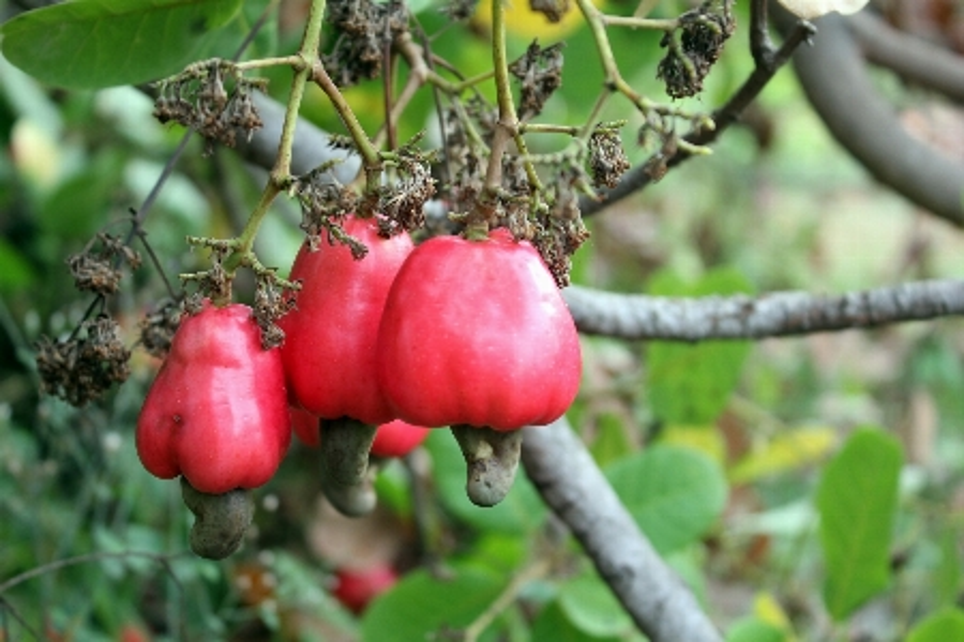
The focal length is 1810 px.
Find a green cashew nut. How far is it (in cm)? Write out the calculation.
Pixel: (489, 461)
Opposite edges: (487, 429), (491, 506)
Size in pixels = √((491 − 487)² + (506 − 429)²) = 77 px
Real size ≈ 2.5 cm
Depth = focal length × real size ÷ size in pixels = 1810 × 2.5 ÷ 77 = 58.8 cm
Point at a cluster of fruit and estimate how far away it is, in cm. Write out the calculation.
Pixel: (365, 358)
Opposite edges: (138, 422), (566, 311)
Size in pixels = √((566 − 138)² + (422 − 311)²) = 442 px
Real size ≈ 14.5 cm
Depth = focal length × real size ÷ size in pixels = 1810 × 14.5 ÷ 442 = 59.4 cm
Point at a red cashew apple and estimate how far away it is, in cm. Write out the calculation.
Pixel: (341, 324)
Opposite edges: (326, 418), (354, 217)
Size in pixels = √((354 − 326)² + (418 − 217)²) = 203 px
Real size ≈ 6.8 cm
Depth = focal length × real size ÷ size in pixels = 1810 × 6.8 ÷ 203 = 60.6 cm
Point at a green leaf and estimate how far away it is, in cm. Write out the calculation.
Pixel: (857, 518)
Opposite edges: (845, 617), (868, 429)
Size in pixels = √((868 − 845)² + (617 − 429)²) = 189 px
Real size ≈ 10.3 cm
Depth = focal length × real size ÷ size in pixels = 1810 × 10.3 ÷ 189 = 98.6 cm
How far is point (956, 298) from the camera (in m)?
0.819
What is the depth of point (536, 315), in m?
0.577
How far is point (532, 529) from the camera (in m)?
1.003
